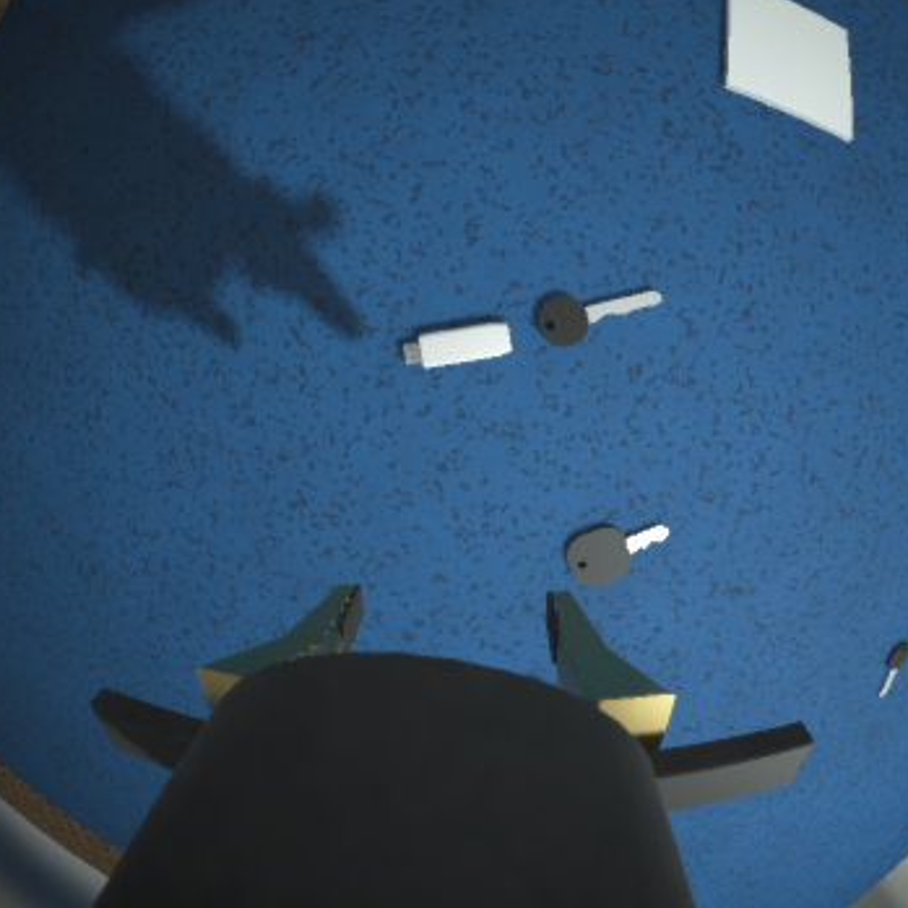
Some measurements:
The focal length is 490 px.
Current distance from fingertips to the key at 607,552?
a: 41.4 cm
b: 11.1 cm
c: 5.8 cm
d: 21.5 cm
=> b
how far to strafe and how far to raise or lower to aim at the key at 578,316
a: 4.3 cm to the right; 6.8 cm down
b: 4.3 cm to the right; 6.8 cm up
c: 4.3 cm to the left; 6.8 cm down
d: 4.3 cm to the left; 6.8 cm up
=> b
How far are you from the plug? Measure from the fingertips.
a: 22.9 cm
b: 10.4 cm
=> b
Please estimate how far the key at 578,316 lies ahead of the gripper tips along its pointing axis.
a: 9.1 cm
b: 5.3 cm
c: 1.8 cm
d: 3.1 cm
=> a
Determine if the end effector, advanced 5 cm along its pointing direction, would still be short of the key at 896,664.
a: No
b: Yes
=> b
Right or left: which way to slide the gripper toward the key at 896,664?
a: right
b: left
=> a
